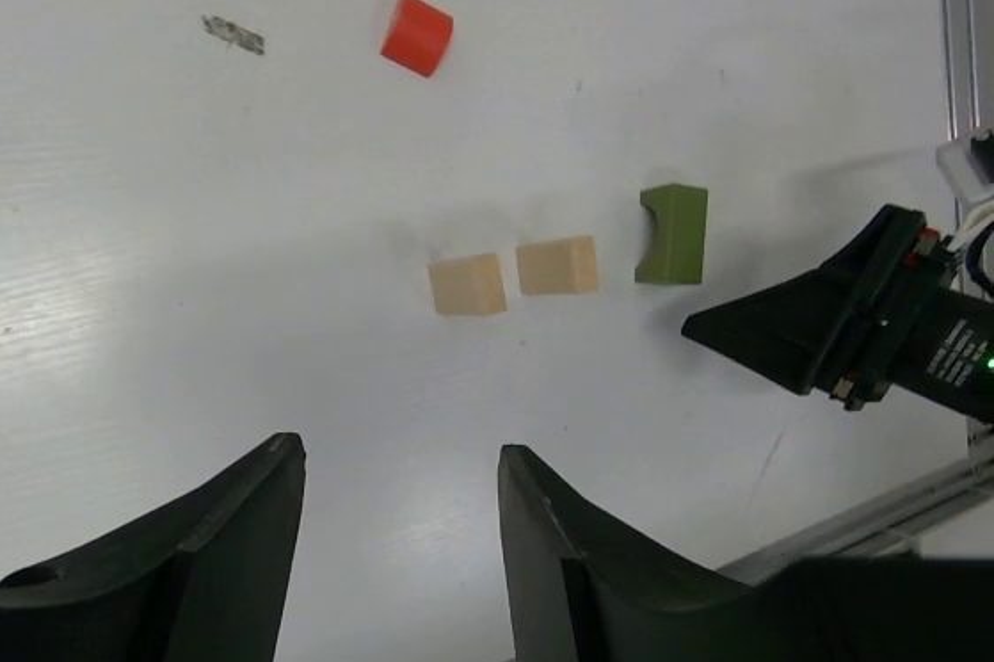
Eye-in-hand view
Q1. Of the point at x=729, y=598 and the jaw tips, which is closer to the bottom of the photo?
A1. the point at x=729, y=598

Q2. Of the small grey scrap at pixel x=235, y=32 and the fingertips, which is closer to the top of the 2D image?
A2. the small grey scrap at pixel x=235, y=32

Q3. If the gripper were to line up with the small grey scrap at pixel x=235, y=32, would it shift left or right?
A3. left

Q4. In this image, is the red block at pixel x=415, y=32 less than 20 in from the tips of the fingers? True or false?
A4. true

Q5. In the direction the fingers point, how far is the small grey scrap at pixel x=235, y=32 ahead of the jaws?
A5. around 27.2 cm

